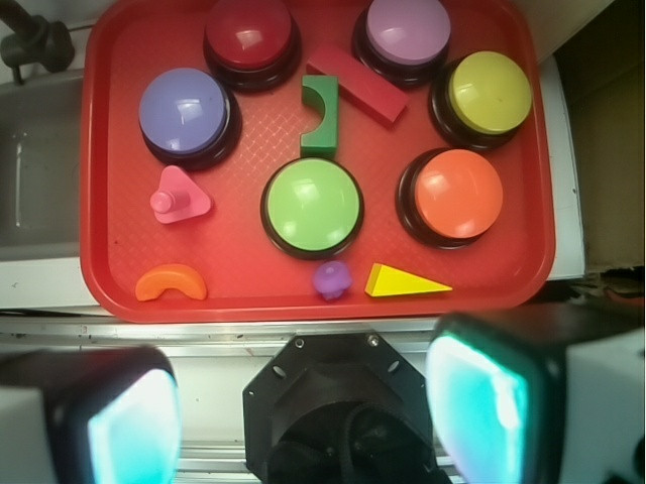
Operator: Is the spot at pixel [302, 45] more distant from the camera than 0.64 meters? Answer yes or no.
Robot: No.
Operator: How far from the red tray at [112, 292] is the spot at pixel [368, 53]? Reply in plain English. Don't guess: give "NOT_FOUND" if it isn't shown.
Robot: Around 0.297 meters, point to point.
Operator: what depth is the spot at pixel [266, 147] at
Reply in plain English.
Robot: Its depth is about 0.289 meters.
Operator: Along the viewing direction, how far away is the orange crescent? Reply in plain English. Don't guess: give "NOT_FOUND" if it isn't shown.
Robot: Looks like 0.271 meters.
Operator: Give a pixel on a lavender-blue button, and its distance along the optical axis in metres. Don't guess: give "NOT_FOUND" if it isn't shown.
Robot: [184, 112], 0.256 meters
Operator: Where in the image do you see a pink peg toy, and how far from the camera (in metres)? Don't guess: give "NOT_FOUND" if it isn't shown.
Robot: [179, 197], 0.264 meters
